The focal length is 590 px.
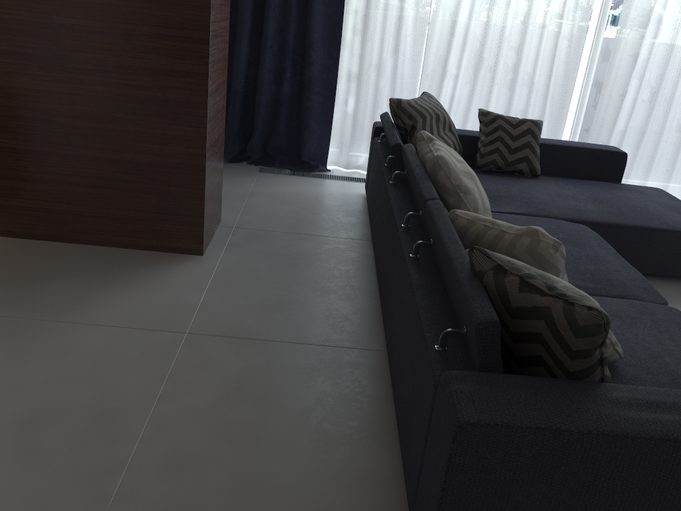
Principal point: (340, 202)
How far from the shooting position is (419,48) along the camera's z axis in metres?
4.15

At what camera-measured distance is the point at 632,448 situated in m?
1.15

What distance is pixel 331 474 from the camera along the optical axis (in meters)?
1.62

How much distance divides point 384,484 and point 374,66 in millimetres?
3132

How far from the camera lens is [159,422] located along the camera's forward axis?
5.70 ft

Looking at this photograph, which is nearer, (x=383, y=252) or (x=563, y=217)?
(x=383, y=252)

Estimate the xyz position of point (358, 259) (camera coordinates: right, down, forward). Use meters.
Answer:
(0.09, 0.29, 2.96)

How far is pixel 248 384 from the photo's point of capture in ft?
6.39

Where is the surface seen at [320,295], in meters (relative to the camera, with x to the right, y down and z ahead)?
(-0.09, 0.40, 2.58)

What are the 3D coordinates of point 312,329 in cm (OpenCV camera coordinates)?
(-11, 50, 231)

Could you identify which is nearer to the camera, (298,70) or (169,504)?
(169,504)

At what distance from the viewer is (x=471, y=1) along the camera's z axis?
4.03m

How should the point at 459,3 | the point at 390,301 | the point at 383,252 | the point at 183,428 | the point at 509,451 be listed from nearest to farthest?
1. the point at 509,451
2. the point at 183,428
3. the point at 390,301
4. the point at 383,252
5. the point at 459,3

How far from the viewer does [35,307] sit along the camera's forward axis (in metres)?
2.24

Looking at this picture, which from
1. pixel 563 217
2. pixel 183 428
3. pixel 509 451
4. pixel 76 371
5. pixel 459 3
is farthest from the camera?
pixel 459 3

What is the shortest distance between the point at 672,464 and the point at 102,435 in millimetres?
1432

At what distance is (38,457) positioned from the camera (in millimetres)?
1568

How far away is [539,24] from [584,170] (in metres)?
1.10

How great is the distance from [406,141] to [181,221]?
1.29 metres

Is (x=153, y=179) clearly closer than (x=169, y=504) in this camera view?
No

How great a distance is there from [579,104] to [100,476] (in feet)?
13.1

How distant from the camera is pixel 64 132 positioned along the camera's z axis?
2.61 meters

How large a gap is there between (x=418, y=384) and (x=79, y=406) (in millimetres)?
1027
